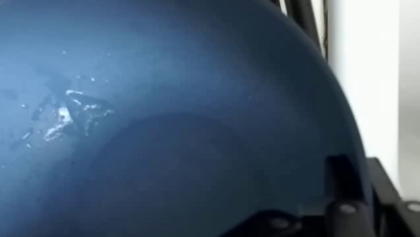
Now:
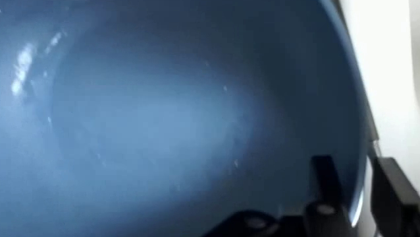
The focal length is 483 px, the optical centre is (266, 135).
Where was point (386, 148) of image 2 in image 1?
hidden
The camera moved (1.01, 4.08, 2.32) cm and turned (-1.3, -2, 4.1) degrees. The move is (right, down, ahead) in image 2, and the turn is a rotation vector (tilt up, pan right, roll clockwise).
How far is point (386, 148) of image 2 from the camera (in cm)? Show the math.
Same point in image 1: hidden, so can't triangulate
Estimated depth ≈ 28.1 cm
